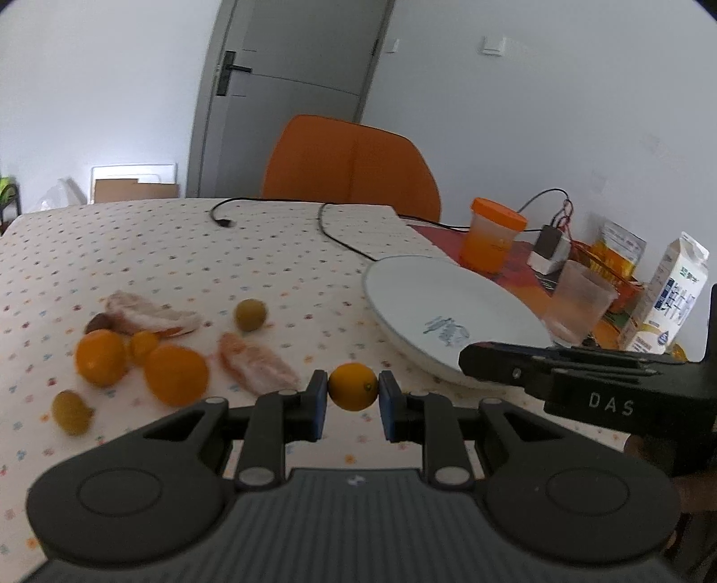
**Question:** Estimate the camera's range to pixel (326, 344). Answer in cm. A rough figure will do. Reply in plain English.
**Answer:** Its depth is about 27cm.

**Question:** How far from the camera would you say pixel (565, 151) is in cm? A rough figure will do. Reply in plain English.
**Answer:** 75cm.

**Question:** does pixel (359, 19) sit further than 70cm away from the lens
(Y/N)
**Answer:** Y

